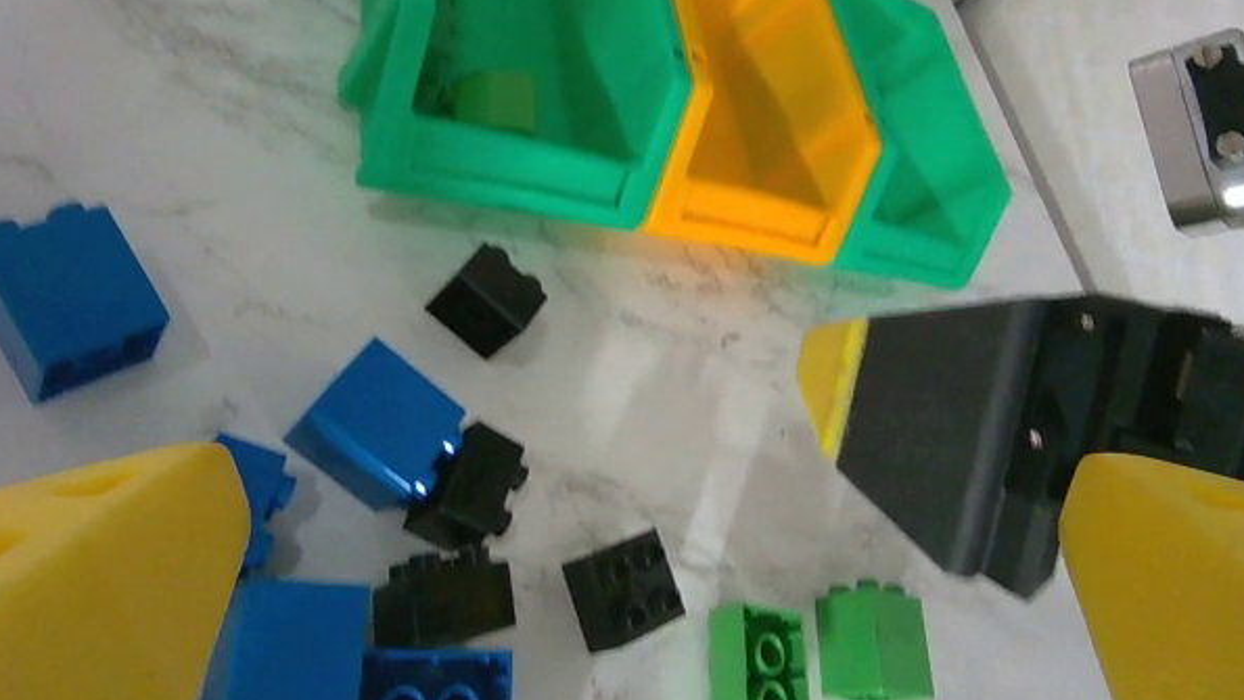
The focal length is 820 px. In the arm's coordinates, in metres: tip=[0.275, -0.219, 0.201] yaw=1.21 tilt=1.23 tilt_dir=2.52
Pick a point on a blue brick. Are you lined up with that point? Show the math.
Blue brick: pixel (74, 312)
Going straight down, the gripper lands at: (271, 656)
Error right in the picture ≈ -0.071 m
Error up in the picture ≈ 0.073 m
Picture right, in the arm's axes = (cos(yaw), sin(yaw)) = (cos(1.21), sin(1.21)) = (0.353, 0.936)
Picture up, in the arm's axes = (-sin(yaw), cos(yaw)) = (-0.936, 0.353)
Move = error right × picture right + error up × picture up = -0.071 × (0.353, 0.936) + 0.073 × (-0.936, 0.353) = (-0.093, -0.041) m
Goal = tip + move = (0.275, -0.219) + (-0.093, -0.041) = (0.182, -0.260) m
Distance to move = √((-0.093)² + (-0.041)²) = 0.102 m
Lined up (within 0.02 m)? 0.102 ≥ 0.02, so no
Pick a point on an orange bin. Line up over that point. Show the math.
Orange bin: pixel (776, 151)
Going straight down, the gripper lands at: (271, 656)
Error right in the picture ≈ 0.194 m
Error up in the picture ≈ 0.272 m
Picture right, in the arm's axes = (cos(yaw), sin(yaw)) = (cos(1.21), sin(1.21)) = (0.353, 0.936)
Picture up, in the arm's axes = (-sin(yaw), cos(yaw)) = (-0.936, 0.353)
Move = error right × picture right + error up × picture up = 0.194 × (0.353, 0.936) + 0.272 × (-0.936, 0.353) = (-0.186, 0.278) m
Goal = tip + move = (0.275, -0.219) + (-0.186, 0.278) = (0.089, 0.059) m
Distance to move = √((-0.186)² + 0.278²) = 0.334 m
Lined up before the move (within 0.02 m)? 0.334 ≥ 0.02, so no
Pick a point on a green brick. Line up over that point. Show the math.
Green brick: pixel (757, 646)
Going straight down, the gripper lands at: (271, 656)
Error right in the picture ≈ 0.168 m
Error up in the picture ≈ 0.022 m
Picture right, in the arm's axes = (cos(yaw), sin(yaw)) = (cos(1.21), sin(1.21)) = (0.353, 0.936)
Picture up, in the arm's axes = (-sin(yaw), cos(yaw)) = (-0.936, 0.353)
Move = error right × picture right + error up × picture up = 0.168 × (0.353, 0.936) + 0.022 × (-0.936, 0.353) = (0.039, 0.165) m
Goal = tip + move = (0.275, -0.219) + (0.039, 0.165) = (0.314, -0.054) m
Distance to move = √(0.039² + 0.165²) = 0.170 m
Lined up before the move (within 0.02 m)? 0.170 ≥ 0.02, so no
